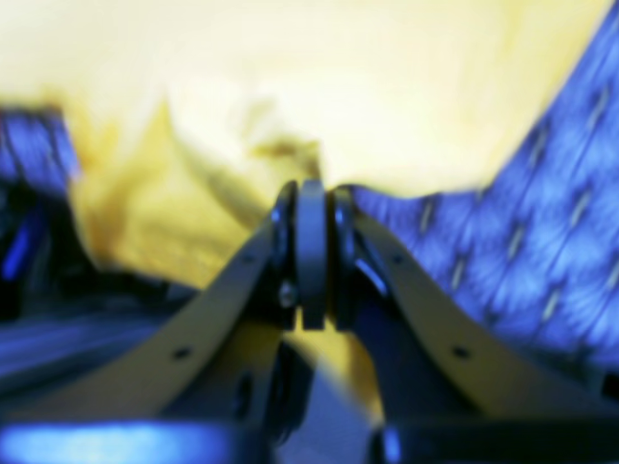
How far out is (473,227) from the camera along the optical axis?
15.7 cm

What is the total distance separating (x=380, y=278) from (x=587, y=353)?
0.416 ft

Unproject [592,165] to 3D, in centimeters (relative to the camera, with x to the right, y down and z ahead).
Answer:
(12.2, -2.9, 14.6)

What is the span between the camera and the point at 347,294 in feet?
0.305

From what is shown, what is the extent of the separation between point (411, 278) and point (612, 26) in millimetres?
165

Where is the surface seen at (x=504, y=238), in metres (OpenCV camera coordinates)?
(0.087, 0.003, 0.153)

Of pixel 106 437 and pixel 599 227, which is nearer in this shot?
pixel 106 437

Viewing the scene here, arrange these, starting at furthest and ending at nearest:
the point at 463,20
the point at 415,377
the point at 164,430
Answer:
the point at 463,20 → the point at 415,377 → the point at 164,430

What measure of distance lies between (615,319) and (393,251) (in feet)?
0.407

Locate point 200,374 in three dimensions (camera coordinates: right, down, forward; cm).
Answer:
(-1.6, 2.2, 5.4)

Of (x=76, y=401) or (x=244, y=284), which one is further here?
(x=244, y=284)

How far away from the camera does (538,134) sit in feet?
0.492

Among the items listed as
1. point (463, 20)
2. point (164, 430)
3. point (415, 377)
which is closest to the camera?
point (164, 430)

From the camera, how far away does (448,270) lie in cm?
15.8

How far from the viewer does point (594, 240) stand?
0.144 m

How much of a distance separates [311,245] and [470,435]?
6.1 cm

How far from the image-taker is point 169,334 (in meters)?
0.064

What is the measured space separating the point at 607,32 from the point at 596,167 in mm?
60

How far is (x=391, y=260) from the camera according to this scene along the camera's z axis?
0.267 ft

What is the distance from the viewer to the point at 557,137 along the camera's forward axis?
5.89 inches

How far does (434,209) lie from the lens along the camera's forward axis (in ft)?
0.522

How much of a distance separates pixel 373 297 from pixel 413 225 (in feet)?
0.290

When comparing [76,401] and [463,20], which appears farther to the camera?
[463,20]
